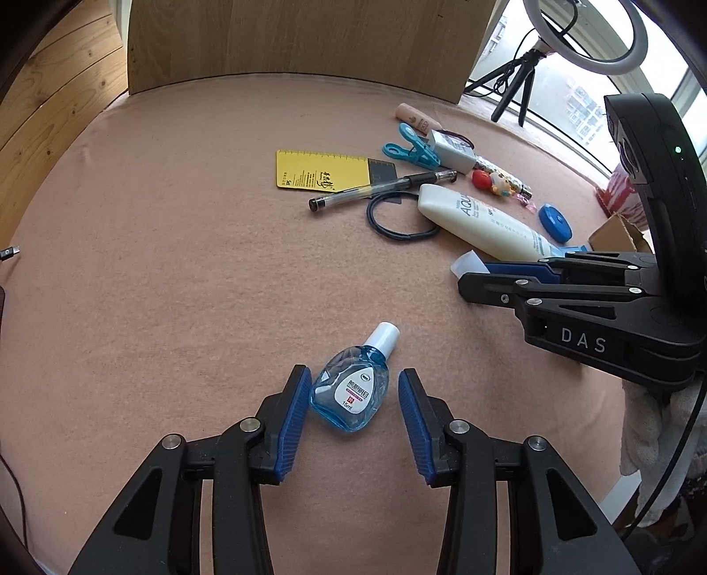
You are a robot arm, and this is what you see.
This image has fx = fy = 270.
Quick one: depth of point <378, 90>?
A) 60.7 centimeters
B) 30.2 centimeters
=> B
What's the depth of point <203, 235> in this frame?
A) 8.3 centimeters
B) 2.7 centimeters
C) 14.4 centimeters
D) 4.8 centimeters
=> C
When you look at this photo, can you tell me which of the two, point <439, 236> or point <506, 210>, is positioned farther away from the camera that took it?
A) point <439, 236>
B) point <506, 210>
=> B
Straight-line distance, point <343, 163> to point <506, 210>?
A) 16.0 centimeters
B) 3.3 centimeters
C) 5.5 centimeters
D) 9.4 centimeters
=> A
depth from camera for point <543, 308>
A) 4.6 centimeters
B) 17.1 centimeters
C) 8.9 centimeters
D) 32.7 centimeters
=> C
